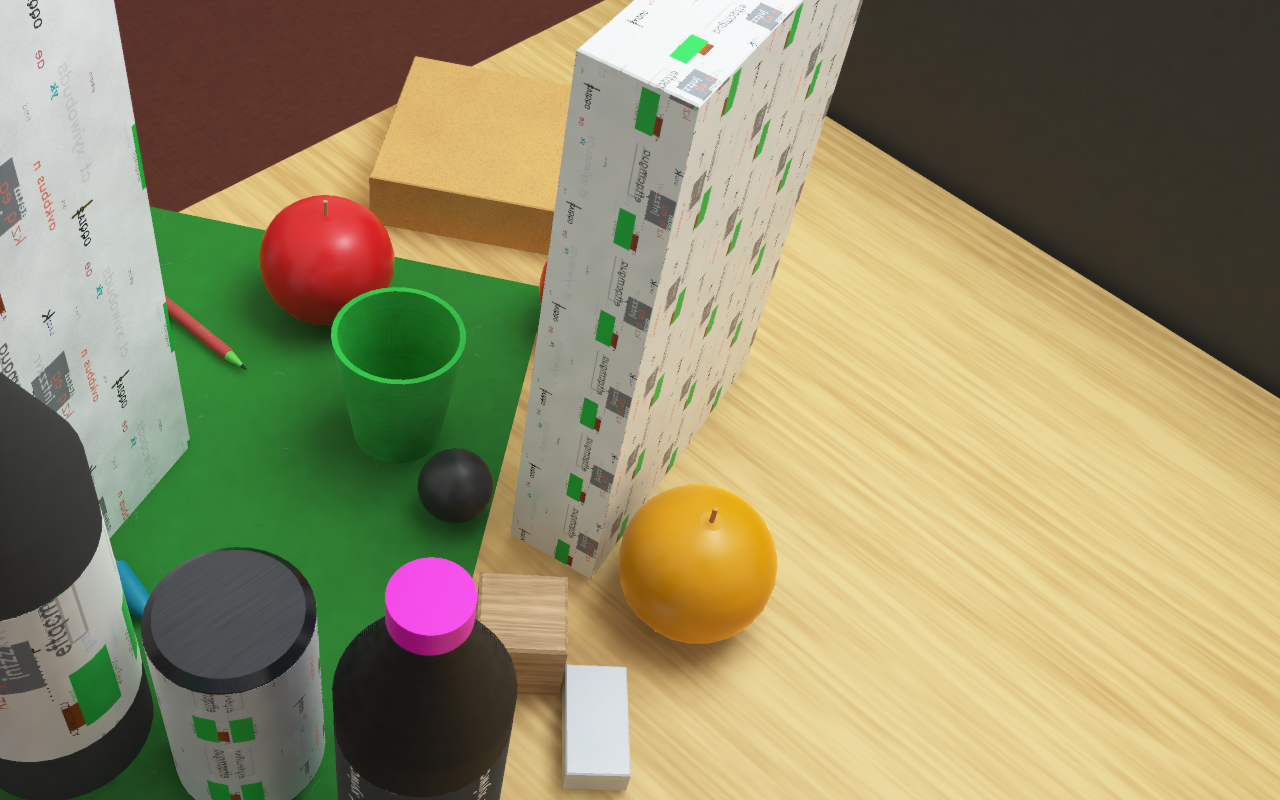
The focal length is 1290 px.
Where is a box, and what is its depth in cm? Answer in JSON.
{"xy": [472, 156], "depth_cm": 83.3}
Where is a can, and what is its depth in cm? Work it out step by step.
Location: (237, 674)
Endpoints: (153, 680), (320, 669)
Size in the image = √((320 - 153)² + (680 - 669)²) = 167 px
True size ≈ 6.4 cm
Distance = focal length · true size / size in the image = 1290 · 6.4 / 167 = 49.4 cm
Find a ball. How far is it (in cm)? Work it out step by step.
Location: (455, 485)
Endpoints: (418, 485), (492, 485)
Size in the image = 492 - 418 = 74 px
True size ≈ 3.8 cm
Distance = focal length · true size / size in the image = 1290 · 3.8 / 74 = 66.2 cm
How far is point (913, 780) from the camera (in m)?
0.637
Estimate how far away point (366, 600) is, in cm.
65.5
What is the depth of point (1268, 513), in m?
0.790
